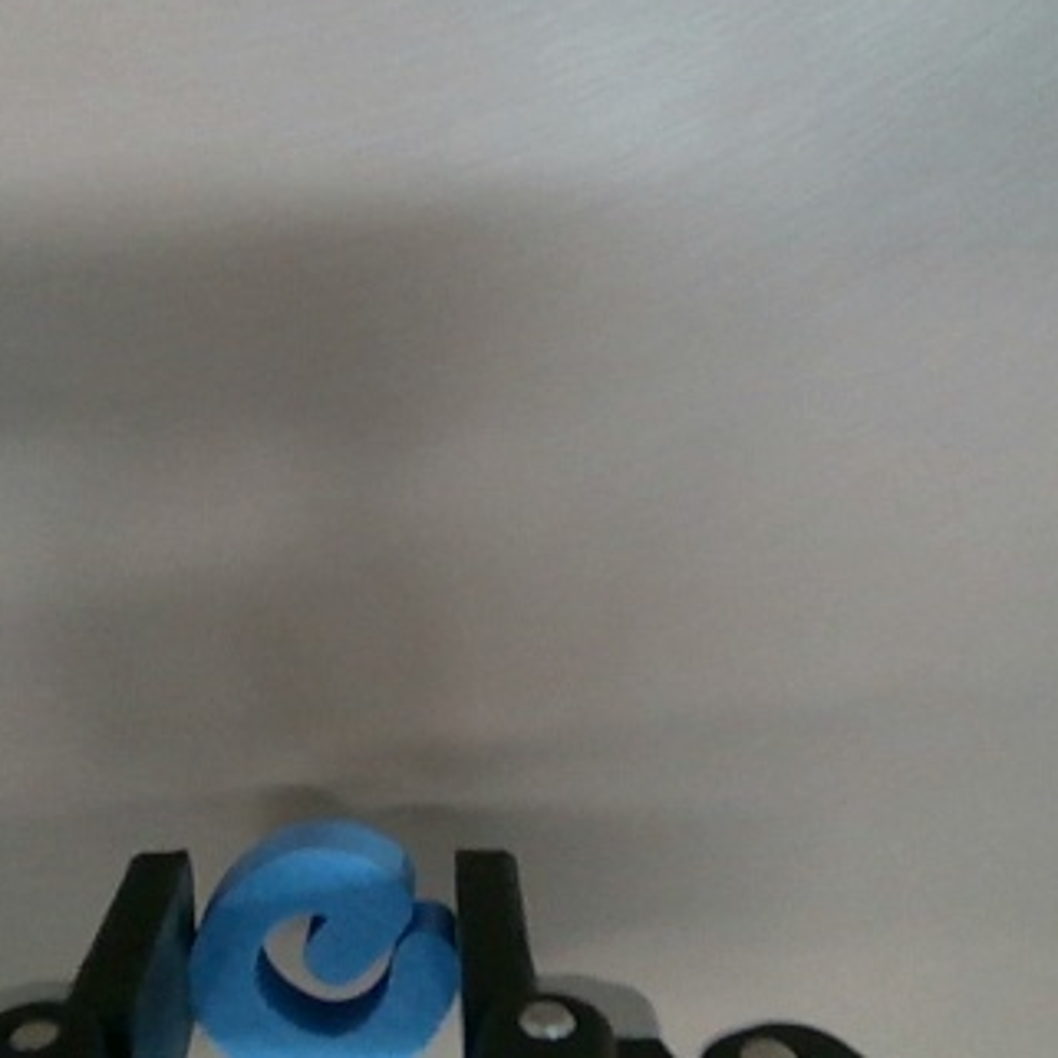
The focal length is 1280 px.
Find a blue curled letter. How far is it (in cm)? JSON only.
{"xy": [344, 875], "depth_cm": 14.6}
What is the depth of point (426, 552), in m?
0.158
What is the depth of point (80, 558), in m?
0.158
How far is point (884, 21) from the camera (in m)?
0.147
